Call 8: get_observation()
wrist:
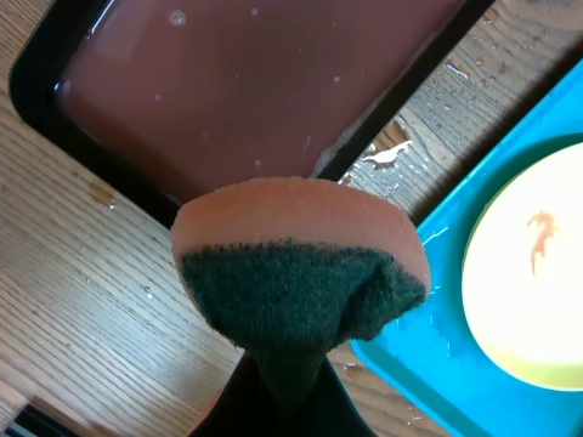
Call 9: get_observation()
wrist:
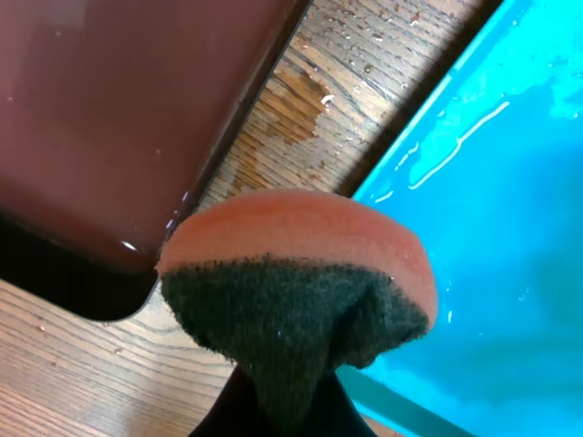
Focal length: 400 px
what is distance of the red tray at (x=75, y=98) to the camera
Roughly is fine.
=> 184 mm
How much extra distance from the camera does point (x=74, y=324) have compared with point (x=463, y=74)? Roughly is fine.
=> 53 mm
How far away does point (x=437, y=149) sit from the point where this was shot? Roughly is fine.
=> 196 mm
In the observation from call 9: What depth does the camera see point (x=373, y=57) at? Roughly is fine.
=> 183 mm
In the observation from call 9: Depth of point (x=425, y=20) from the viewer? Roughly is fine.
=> 178 mm
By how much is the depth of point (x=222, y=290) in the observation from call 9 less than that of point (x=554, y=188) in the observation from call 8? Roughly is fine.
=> 217 mm
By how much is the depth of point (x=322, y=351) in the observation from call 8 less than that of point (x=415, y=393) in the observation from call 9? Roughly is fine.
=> 184 mm
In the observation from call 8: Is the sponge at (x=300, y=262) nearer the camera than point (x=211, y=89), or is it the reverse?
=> the sponge at (x=300, y=262)
